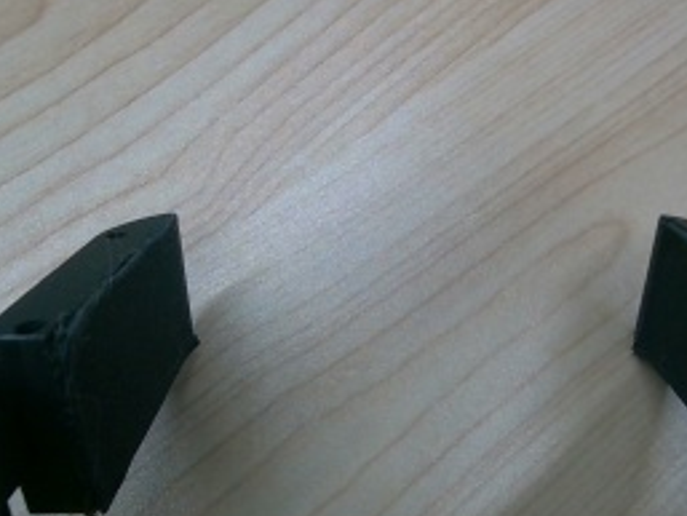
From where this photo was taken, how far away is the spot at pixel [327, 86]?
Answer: About 12.4 cm.
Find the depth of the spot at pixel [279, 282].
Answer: About 10.5 cm.
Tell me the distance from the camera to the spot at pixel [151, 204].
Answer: About 11.4 cm.
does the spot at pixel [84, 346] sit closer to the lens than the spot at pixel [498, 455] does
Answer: Yes.
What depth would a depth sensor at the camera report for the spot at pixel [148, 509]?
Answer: About 9.1 cm.
